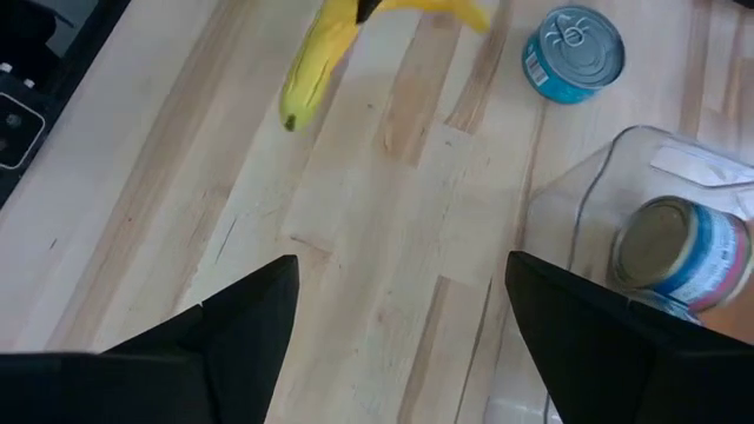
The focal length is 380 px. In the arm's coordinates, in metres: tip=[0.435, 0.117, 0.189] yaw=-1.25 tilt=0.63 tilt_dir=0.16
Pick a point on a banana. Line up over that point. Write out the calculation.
Banana: at (309, 68)
Where the gripper would land: (359, 299)
Offset right in the picture ≈ -0.039 m
Offset up in the picture ≈ 0.132 m
Picture right, in the arm's axes = (cos(yaw), sin(yaw)) = (cos(-1.25), sin(-1.25)) = (0.315, -0.949)
Picture up, in the arm's axes = (-sin(yaw), cos(yaw)) = (0.949, 0.315)
Move = offset right × picture right + offset up × picture up = -0.039 × (0.315, -0.949) + 0.132 × (0.949, 0.315) = (0.113, 0.079) m
Target = tip + move = (0.435, 0.117) + (0.113, 0.079) = (0.548, 0.196) m
Distance to move = √(0.113² + 0.079²) = 0.138 m
Already lined up (within 0.02 m)? 0.138 ≥ 0.02, so no
